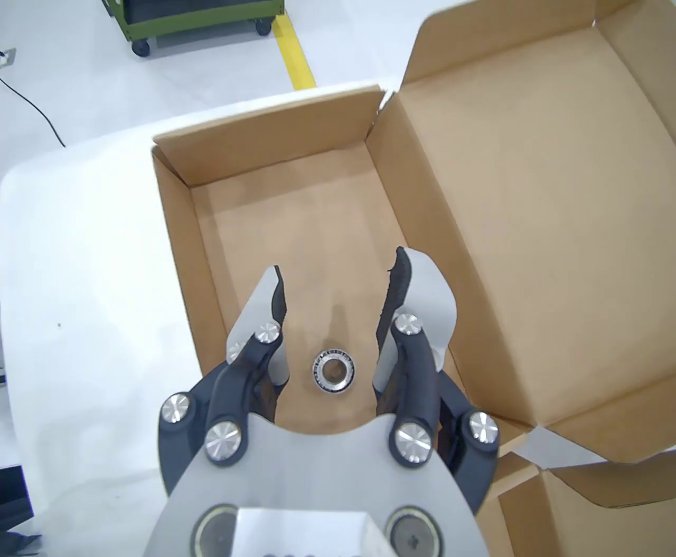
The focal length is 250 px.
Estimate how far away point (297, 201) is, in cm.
26.1
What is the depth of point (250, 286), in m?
0.242
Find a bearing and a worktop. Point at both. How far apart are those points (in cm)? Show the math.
Bearing: pixel (333, 372), depth ~ 22.3 cm
Worktop: pixel (79, 237), depth ~ 24.4 cm
Difference across the image ~ 28.7 cm
Depth difference = 24.4 - 22.3 = 2.1 cm
Total distance = sqrt(difference across the image**2 + depth difference**2) = sqrt(28.7**2 + 2.1**2) = 28.8 cm
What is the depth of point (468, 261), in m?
0.193
